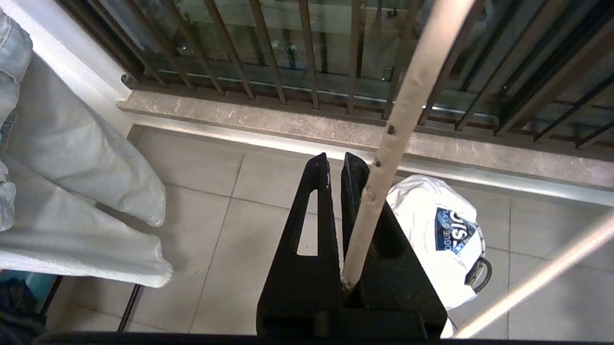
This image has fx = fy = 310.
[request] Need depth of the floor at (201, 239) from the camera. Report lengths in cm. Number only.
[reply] 141.9
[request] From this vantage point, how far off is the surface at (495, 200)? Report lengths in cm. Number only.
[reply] 131.3
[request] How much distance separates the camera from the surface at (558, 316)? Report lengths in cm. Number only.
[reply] 117.0
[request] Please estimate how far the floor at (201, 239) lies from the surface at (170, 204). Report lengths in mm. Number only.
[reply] 241
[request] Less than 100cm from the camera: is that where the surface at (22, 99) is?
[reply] yep
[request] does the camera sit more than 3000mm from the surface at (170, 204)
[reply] nope
